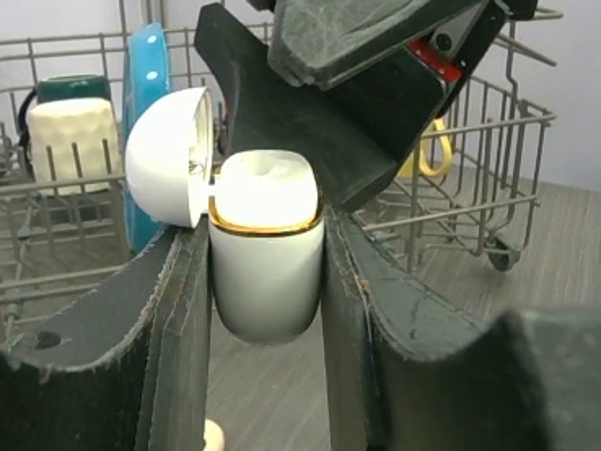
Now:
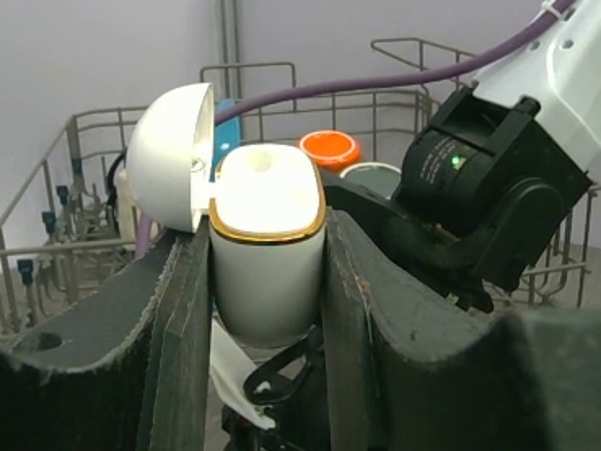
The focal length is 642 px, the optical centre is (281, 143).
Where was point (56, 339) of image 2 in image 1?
on the gripper
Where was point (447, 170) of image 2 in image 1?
moved
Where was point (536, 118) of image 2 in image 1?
moved
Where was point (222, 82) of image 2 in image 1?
[143, 7]
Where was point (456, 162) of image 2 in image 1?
moved
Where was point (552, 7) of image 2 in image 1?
moved
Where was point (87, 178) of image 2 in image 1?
out of view
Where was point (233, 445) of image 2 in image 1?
hidden
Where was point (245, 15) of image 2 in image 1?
out of view
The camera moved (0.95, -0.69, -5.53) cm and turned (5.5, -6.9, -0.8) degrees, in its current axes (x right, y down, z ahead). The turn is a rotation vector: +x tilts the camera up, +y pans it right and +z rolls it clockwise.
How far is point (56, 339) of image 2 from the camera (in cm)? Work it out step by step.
In image 1: it moves with the camera, so can't triangulate
Depth by eye ~ 7.3 cm
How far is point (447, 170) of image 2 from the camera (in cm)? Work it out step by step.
In image 1: it moved, so can't triangulate
Depth by eye ~ 31.6 cm
